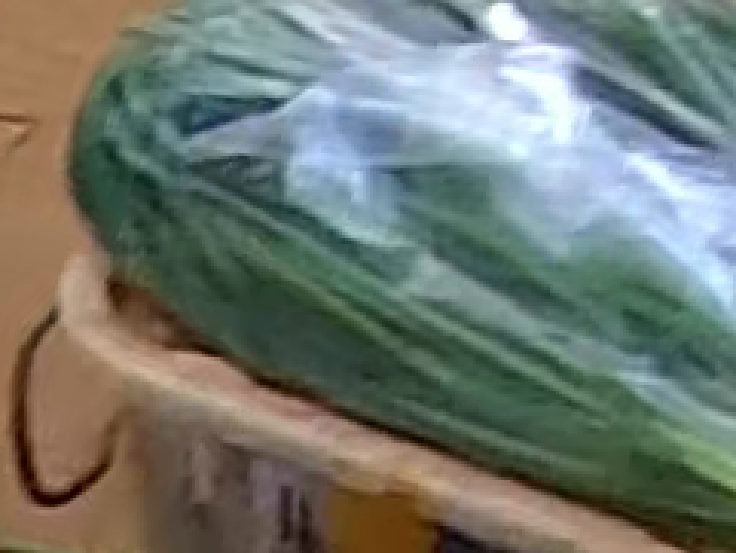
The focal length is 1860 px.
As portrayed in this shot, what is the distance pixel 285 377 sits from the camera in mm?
855

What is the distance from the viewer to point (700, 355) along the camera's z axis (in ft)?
2.56

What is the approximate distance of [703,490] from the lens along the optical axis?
769 mm

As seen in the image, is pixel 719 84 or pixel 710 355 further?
pixel 719 84

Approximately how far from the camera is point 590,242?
775 mm

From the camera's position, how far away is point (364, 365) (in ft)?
2.71

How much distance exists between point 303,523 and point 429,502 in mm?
96

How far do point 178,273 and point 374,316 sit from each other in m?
0.11

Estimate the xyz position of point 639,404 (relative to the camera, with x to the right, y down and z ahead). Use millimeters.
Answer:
(113, 53, 772)

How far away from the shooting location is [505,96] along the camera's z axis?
2.618 ft

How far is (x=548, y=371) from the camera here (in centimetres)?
77.9

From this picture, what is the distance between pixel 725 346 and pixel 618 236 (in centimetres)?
6.6

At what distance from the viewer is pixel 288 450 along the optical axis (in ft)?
2.72

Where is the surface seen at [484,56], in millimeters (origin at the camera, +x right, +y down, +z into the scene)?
(50, -95, 804)

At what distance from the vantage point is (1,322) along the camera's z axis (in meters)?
1.44

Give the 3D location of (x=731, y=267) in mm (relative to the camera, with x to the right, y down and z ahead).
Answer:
(158, -4, 806)

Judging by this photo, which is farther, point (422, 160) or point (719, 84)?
point (719, 84)

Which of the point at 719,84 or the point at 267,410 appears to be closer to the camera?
the point at 267,410

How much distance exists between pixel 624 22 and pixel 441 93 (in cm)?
17.9

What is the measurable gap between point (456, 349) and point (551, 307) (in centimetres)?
4.4

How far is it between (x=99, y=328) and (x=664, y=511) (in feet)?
0.90
